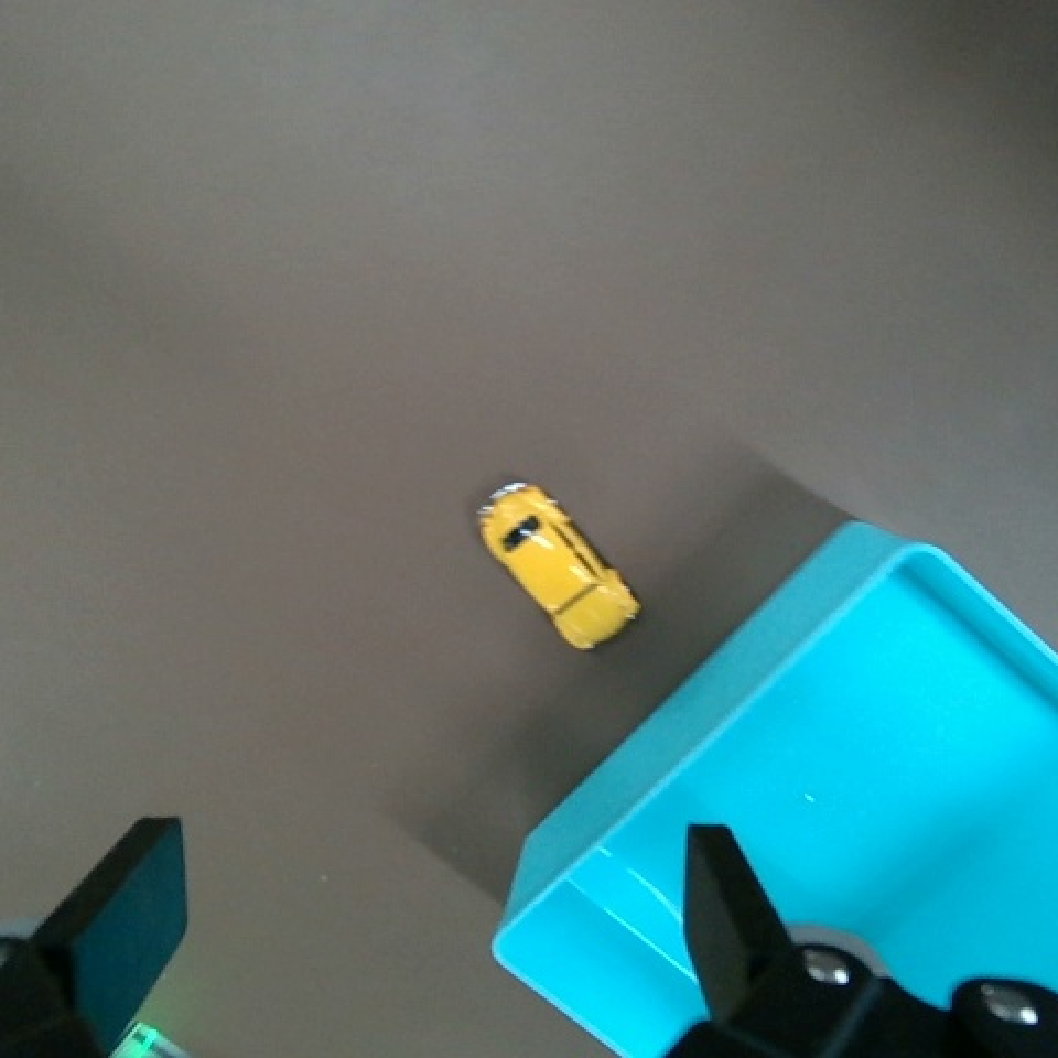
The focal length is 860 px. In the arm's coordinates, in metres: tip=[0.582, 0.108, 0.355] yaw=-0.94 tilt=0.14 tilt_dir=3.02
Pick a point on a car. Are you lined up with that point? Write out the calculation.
Car: pixel (534, 541)
Spot straight below the gripper: (529, 511)
Gap right in the image ~ 0.003 m
Gap up in the image ~ -0.017 m
Image right, in the arm's axes = (cos(yaw), sin(yaw)) = (cos(-0.94), sin(-0.94)) = (0.590, -0.808)
Image up, in the arm's axes = (-sin(yaw), cos(yaw)) = (0.808, 0.590)
Move = gap right * image right + gap up * image up = 0.003 * (0.590, -0.808) + (-0.017) * (0.808, 0.590) = (-0.012, -0.012) m
Target = tip + move = (0.582, 0.108) + (-0.012, -0.012) = (0.570, 0.096) m
Length of the move = sqrt((-0.012)**2 + (-0.012)**2) = 0.017 m
Lined up (within 0.02 m)? 0.017 < 0.02, so yes
